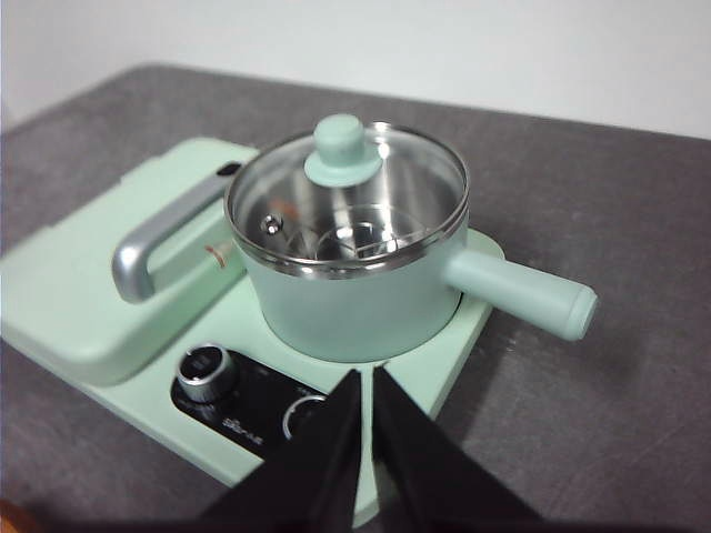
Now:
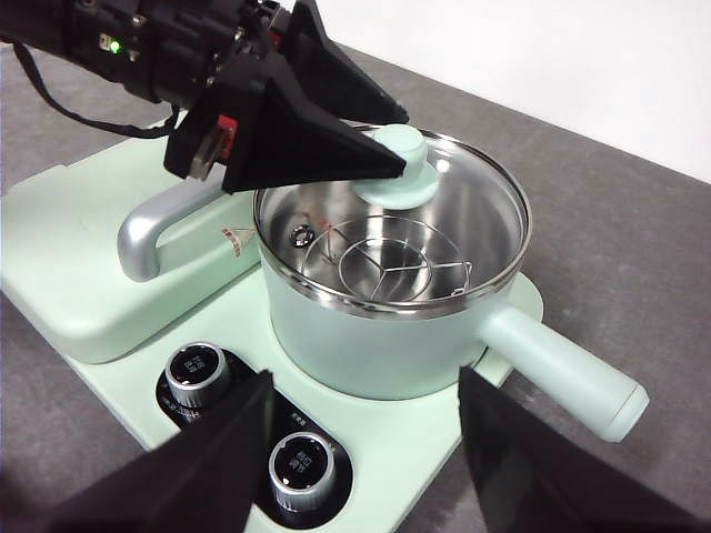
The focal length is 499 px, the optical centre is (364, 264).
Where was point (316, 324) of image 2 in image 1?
[300, 298]
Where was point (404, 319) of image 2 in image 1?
[375, 273]
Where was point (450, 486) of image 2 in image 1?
[455, 430]
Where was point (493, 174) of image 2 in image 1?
[426, 144]
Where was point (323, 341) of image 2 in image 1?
[311, 313]
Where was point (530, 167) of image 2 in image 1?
[476, 148]
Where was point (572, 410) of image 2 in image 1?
[535, 321]
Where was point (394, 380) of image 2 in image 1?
[381, 337]
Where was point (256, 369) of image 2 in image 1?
[258, 359]
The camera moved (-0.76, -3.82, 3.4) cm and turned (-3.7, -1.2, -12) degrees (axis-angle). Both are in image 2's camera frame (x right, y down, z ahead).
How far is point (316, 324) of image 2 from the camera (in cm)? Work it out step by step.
In image 1: (300, 298)
Lens distortion: small
Corrected for the turn = (300, 298) rotated by (3.7, 1.2, 12) degrees = (308, 253)
Shift in y = 253 − 324 = -71 px
Pixels from centre = 253 − 264 = -11 px
Depth = (focal length × move down − pixels from centre × move ahead) / shift = (499 × (-3.82) − (-11) × 3.4) / (-71) = (-1906.18 − (-37.4)) / (-71) = -1868.78 / (-71) = 26.3 cm
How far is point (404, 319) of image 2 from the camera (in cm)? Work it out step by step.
In image 1: (375, 273)
Lens distortion: small
Corrected for the turn = (375, 273) rotated by (3.7, 1.2, 12) degrees = (387, 244)
Shift in y = 244 − 319 = -75 px
Pixels from centre = 244 − 264 = -20 px
Depth = (focal length × move down − pixels from centre × move ahead) / shift = (499 × (-3.82) − (-20) × 3.4) / (-75) = (-1906.18 − (-68)) / (-75) = -1838.18 / (-75) = 24.5 cm
